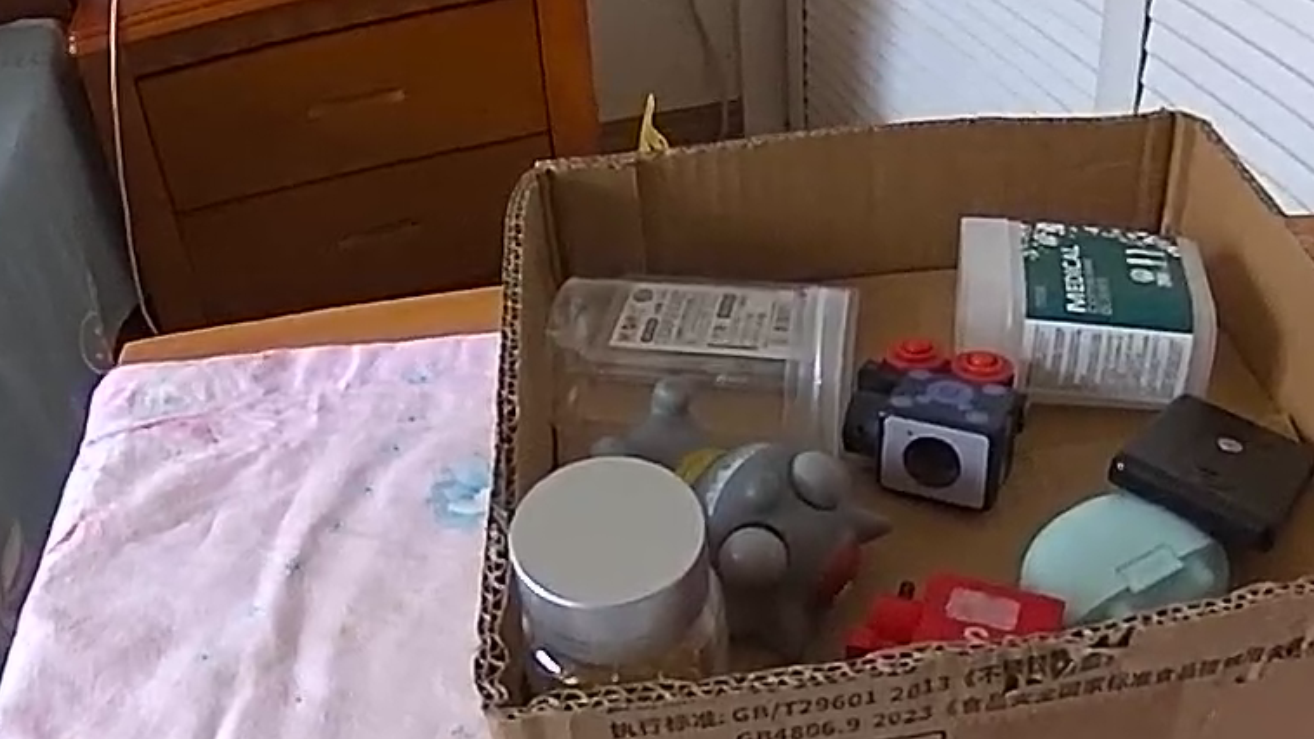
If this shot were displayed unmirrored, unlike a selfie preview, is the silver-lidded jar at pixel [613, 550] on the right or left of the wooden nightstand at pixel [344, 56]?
right
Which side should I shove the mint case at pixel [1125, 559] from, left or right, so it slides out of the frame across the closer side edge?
left
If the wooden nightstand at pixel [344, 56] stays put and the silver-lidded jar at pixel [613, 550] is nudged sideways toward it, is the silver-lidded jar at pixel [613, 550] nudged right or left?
left
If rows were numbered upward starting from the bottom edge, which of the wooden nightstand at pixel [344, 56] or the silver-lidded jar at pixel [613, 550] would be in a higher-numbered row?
the wooden nightstand
